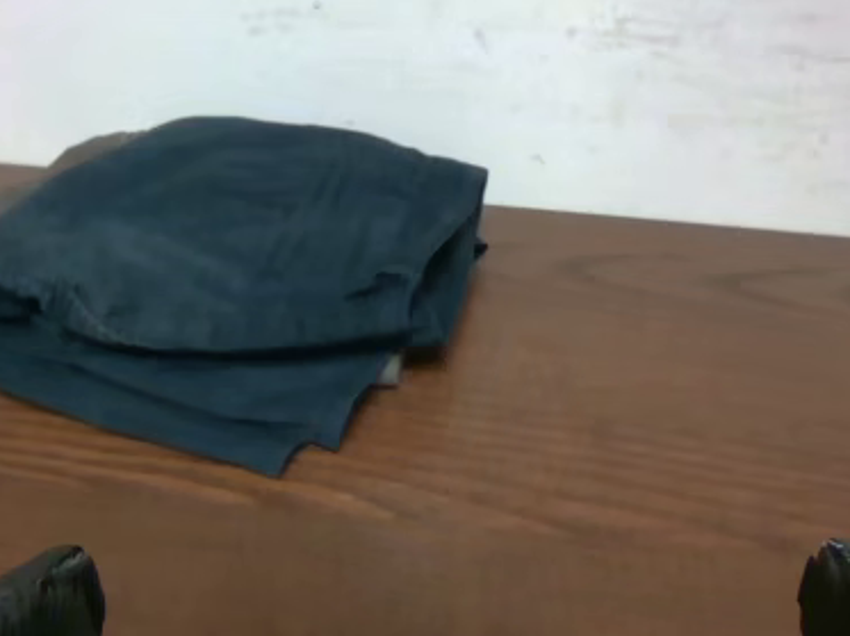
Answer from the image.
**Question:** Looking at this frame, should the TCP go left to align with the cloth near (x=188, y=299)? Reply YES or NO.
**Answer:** YES

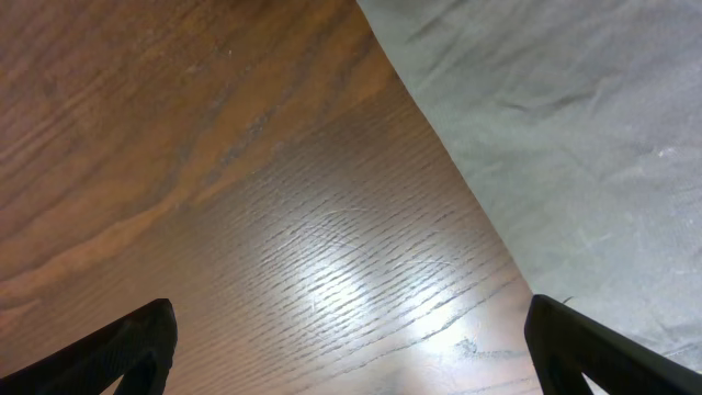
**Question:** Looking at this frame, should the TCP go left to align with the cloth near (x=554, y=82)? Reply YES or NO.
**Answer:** NO

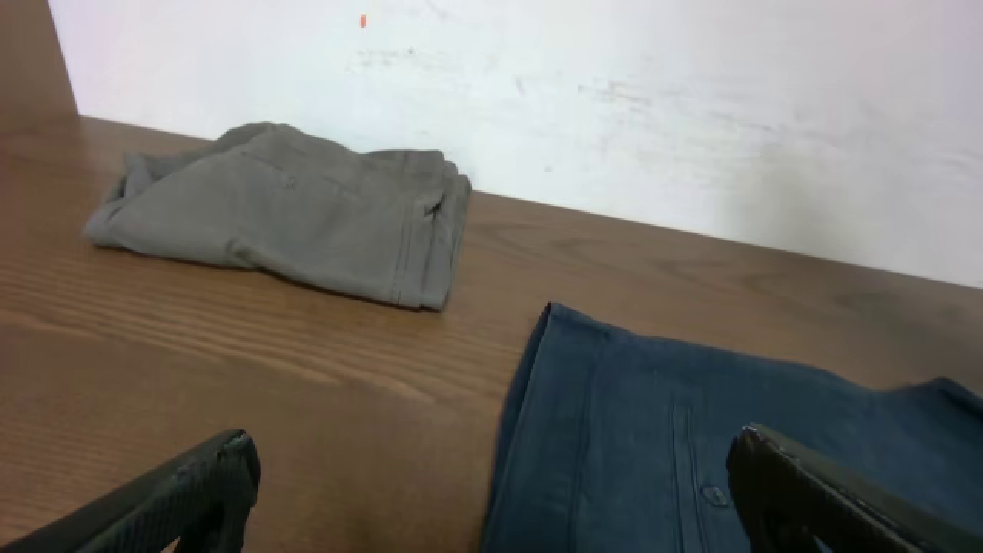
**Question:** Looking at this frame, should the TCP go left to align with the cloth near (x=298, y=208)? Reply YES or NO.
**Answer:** YES

